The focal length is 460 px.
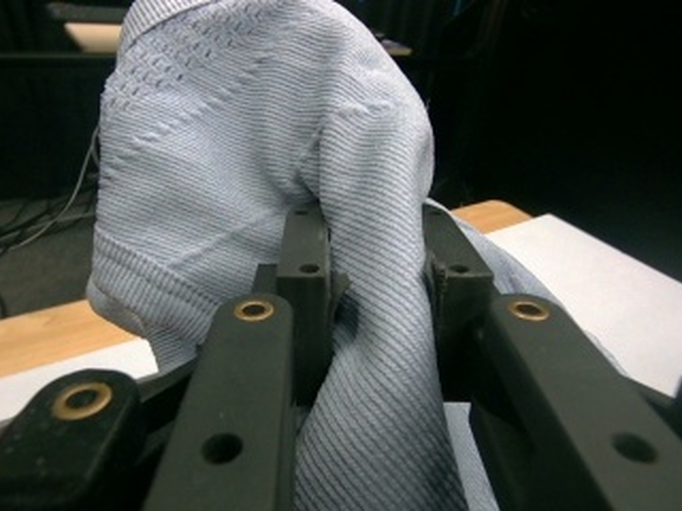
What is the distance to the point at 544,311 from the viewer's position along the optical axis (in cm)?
7.6

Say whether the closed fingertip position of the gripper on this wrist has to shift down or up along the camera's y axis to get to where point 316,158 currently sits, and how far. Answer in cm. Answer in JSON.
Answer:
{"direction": "up", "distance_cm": 2.4}

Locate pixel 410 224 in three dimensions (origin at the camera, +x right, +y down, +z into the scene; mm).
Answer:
(14, -6, 92)

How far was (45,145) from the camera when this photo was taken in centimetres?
172.5

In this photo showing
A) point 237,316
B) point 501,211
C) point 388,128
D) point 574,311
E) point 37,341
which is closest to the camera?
point 237,316

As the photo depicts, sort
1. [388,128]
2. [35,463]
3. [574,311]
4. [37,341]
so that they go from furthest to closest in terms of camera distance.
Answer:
[574,311]
[37,341]
[388,128]
[35,463]

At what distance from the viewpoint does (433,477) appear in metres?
0.076

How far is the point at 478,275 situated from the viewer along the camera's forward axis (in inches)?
3.26

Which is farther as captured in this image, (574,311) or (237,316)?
(574,311)

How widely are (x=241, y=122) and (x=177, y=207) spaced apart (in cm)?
2.7

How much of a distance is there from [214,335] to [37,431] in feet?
0.080

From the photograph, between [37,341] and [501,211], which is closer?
[37,341]

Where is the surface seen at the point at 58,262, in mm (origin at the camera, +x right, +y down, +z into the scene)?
(-976, 26, 1567)

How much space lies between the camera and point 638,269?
65.0 cm

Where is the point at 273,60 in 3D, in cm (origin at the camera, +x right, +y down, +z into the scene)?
(-1.7, -4.8, 11.3)

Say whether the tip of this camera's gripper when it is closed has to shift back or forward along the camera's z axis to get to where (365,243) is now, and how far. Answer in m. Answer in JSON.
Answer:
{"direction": "back", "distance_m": 0.021}

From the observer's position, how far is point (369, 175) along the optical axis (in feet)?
0.314

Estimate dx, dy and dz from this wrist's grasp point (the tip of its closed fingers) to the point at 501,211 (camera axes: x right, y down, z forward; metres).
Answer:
(0.269, -0.077, 0.690)

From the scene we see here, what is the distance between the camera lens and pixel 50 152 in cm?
174.2

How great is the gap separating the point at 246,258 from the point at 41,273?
170.8 centimetres

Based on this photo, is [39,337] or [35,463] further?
[39,337]

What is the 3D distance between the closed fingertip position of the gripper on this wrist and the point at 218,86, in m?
0.060

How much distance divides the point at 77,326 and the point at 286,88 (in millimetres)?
431

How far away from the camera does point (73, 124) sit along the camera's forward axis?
5.639ft

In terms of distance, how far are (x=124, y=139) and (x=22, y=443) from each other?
8.2 cm

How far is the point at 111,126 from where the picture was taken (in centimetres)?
11.6
